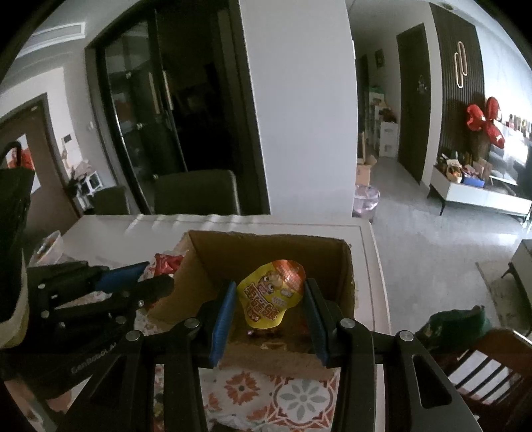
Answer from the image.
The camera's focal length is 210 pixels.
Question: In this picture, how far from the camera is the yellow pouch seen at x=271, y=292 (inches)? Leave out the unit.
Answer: 4.3

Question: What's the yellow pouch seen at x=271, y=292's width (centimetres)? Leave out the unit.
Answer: 3.7

